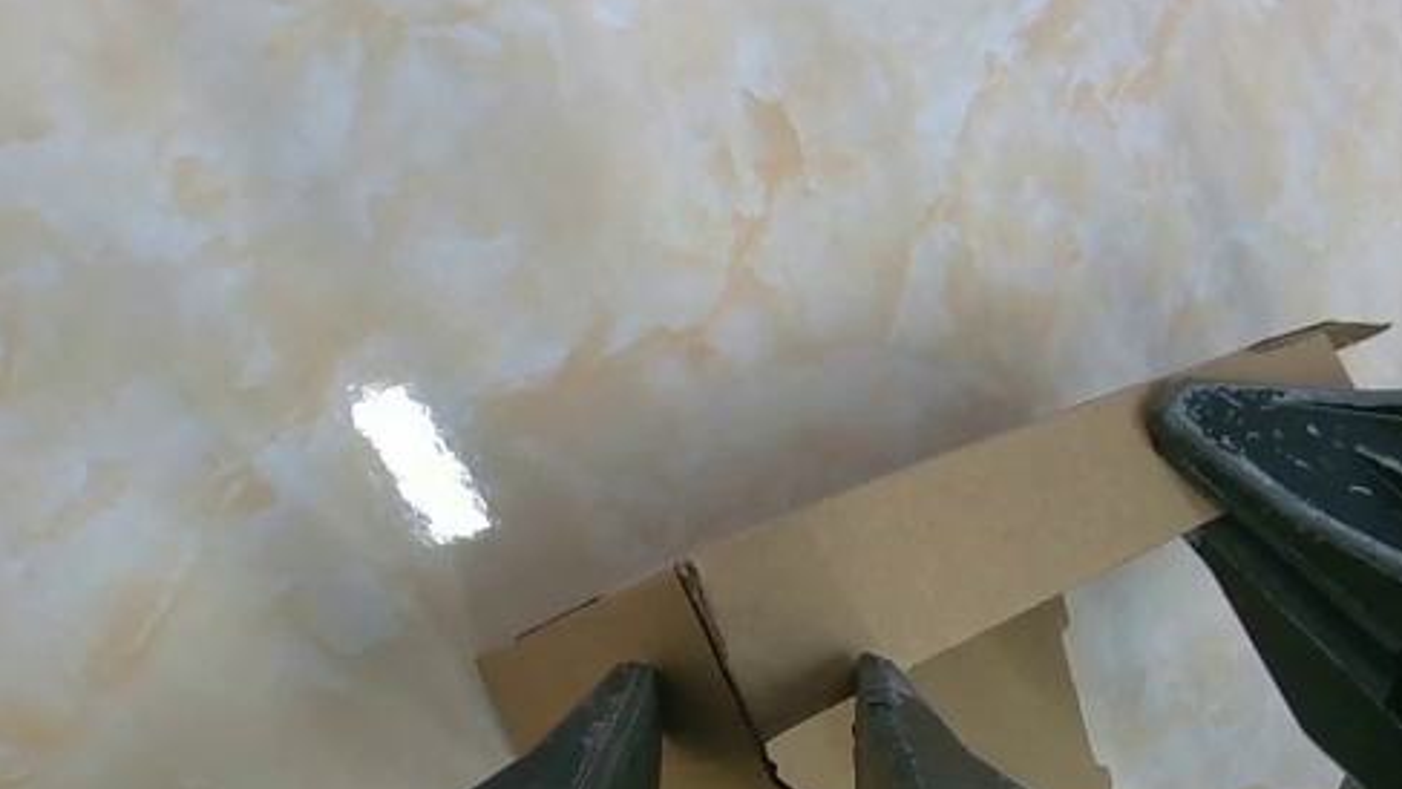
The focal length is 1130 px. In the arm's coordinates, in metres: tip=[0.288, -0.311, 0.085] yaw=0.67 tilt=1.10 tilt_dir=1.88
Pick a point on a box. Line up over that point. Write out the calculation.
Box: at (962, 545)
Where the gripper would land: (753, 690)
Error right in the picture ≈ 0.030 m
Error up in the picture ≈ 0.021 m
Picture right, in the arm's axes = (cos(yaw), sin(yaw)) = (cos(0.67), sin(0.67)) = (0.784, 0.621)
Picture up, in the arm's axes = (-sin(yaw), cos(yaw)) = (-0.621, 0.784)
Move = error right × picture right + error up × picture up = 0.030 × (0.784, 0.621) + 0.021 × (-0.621, 0.784) = (0.010, 0.035) m
Target = tip + move = (0.288, -0.311) + (0.010, 0.035) = (0.298, -0.276) m
Distance to move = √(0.010² + 0.035²) = 0.036 m
Lined up to begin with (within 0.02 m)? 0.036 ≥ 0.02, so no
